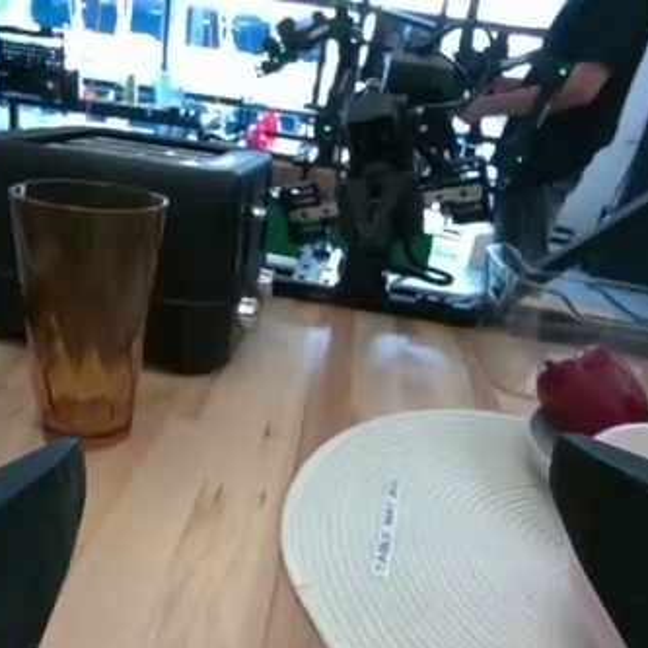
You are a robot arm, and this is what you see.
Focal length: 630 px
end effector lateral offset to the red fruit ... Right by 23 cm
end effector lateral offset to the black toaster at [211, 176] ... Left by 5 cm
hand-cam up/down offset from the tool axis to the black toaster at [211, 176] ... Up by 2 cm
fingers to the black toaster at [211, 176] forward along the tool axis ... 41 cm
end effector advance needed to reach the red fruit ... 32 cm
